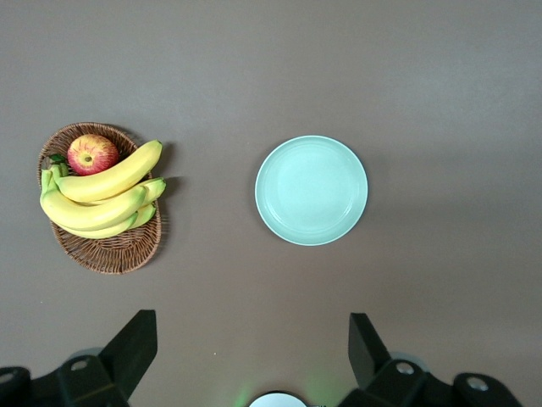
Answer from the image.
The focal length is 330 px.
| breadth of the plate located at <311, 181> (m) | 0.20 |
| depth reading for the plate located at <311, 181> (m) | 0.60 |
